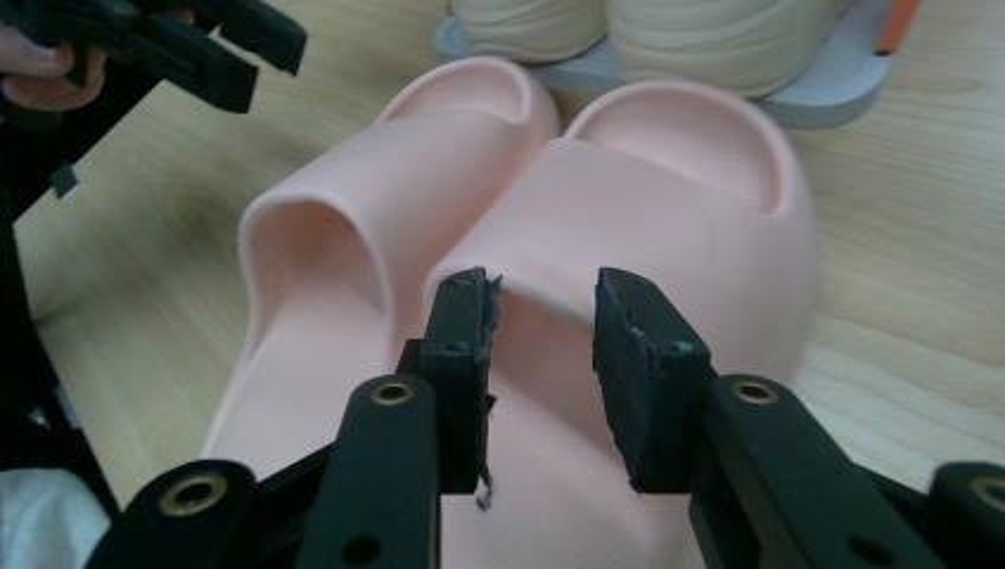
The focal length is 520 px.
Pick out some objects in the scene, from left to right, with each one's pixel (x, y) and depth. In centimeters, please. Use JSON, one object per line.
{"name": "pink slipper", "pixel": [335, 259], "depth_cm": 21.6}
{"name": "pink slipper", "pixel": [688, 188], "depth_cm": 15.7}
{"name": "cream shoe", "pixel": [750, 48], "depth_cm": 18.8}

